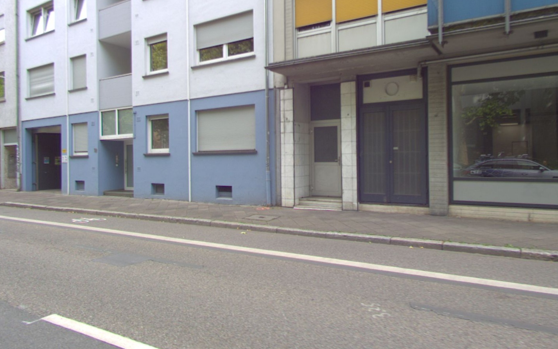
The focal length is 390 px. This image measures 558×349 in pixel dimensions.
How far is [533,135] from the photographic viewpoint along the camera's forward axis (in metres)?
20.1

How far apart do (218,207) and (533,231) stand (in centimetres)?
813

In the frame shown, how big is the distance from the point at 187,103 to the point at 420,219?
26.9 feet

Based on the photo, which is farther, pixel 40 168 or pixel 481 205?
pixel 40 168

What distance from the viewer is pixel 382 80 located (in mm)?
9501

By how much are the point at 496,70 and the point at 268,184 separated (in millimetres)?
6275

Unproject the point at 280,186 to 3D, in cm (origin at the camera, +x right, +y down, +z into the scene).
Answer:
(4, 31, 1107)

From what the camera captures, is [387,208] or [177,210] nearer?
[387,208]

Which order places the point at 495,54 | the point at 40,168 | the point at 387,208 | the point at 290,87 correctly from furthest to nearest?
the point at 40,168 > the point at 290,87 > the point at 387,208 > the point at 495,54

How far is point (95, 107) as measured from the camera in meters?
15.8

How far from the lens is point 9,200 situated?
16.9 metres

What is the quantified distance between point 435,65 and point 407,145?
1.89m

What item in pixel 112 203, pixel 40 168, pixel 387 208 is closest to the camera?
pixel 387 208

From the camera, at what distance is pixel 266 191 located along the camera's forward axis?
11.3m

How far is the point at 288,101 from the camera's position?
1082 cm

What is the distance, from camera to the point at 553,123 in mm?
18908

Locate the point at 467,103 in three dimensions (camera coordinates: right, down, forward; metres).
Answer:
(5.46, -2.00, 11.10)

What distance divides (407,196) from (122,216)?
25.6 feet

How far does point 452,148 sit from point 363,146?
2.09 metres

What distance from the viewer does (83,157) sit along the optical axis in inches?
641

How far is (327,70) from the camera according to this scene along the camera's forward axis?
1010 centimetres

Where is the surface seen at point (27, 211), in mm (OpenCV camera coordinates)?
(-8754, 1230, 13868)

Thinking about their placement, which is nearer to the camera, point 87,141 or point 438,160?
point 438,160
